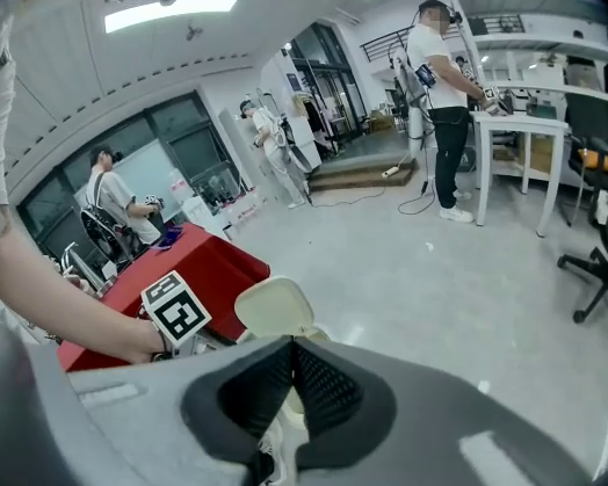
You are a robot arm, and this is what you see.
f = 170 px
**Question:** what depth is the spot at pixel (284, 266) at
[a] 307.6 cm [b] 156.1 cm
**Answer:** [b]

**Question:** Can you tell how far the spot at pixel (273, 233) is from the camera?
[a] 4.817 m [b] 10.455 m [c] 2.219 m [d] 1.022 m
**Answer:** [c]

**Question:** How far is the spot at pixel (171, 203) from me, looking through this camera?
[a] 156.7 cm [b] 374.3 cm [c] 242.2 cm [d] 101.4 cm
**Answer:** [c]

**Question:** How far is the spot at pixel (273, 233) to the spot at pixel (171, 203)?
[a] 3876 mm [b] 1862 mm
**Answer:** [b]

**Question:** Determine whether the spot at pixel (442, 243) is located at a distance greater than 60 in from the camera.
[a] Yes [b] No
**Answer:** [b]

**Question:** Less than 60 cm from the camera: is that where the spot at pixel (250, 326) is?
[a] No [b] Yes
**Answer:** [b]

